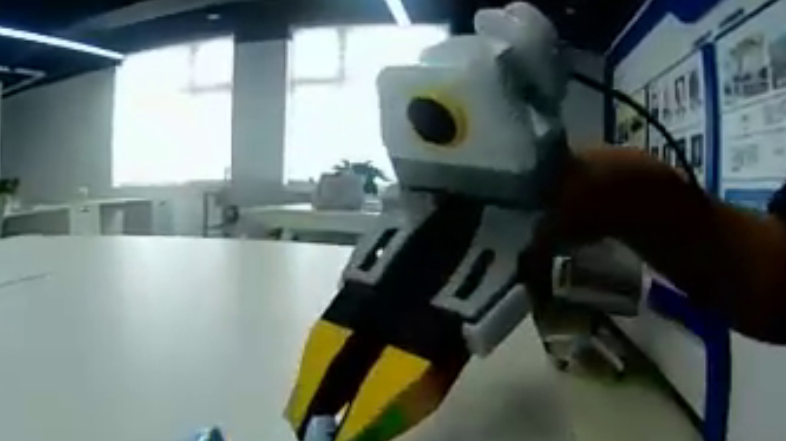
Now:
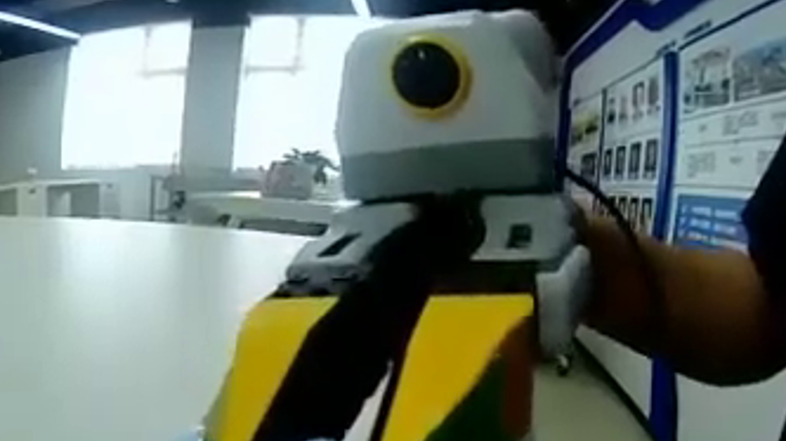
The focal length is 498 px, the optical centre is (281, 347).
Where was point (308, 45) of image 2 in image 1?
[351, 57]
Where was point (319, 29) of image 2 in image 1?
[361, 40]
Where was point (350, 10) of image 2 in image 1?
[390, 19]
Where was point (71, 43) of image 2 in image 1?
[115, 63]
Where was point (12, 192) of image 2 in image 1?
[65, 211]
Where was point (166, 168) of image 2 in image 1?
[217, 184]
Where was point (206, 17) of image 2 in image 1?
[248, 32]
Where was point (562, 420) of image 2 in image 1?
[612, 425]
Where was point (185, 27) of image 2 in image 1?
[227, 43]
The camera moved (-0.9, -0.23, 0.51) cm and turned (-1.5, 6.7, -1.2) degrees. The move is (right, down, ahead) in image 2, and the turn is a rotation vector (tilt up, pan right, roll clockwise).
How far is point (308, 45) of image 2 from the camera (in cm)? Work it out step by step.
Same point in image 1: (351, 57)
Lens distortion: too large to triangulate
Depth by eye ≈ 434.7 cm
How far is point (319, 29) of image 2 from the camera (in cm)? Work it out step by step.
Same point in image 1: (361, 40)
Lens distortion: too large to triangulate
Depth by eye ≈ 427.1 cm
